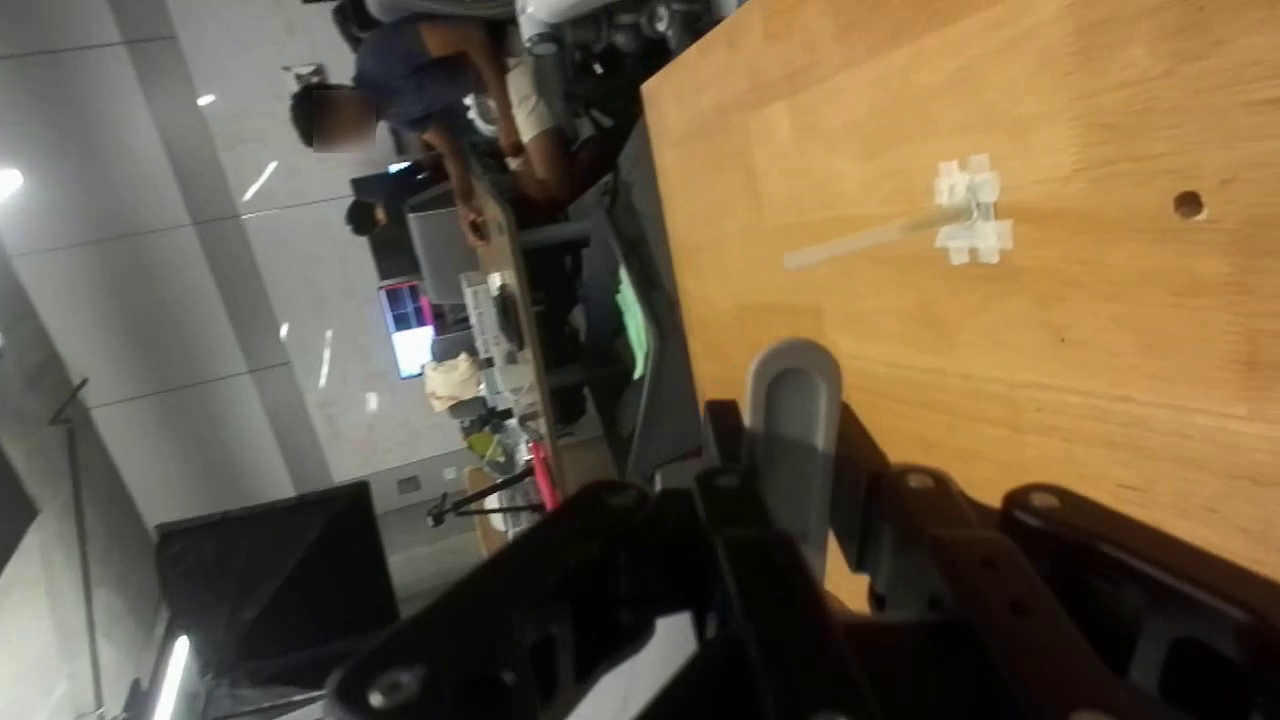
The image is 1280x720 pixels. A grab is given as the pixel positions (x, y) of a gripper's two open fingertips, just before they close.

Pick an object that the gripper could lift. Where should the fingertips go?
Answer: [[845, 272], [846, 211]]

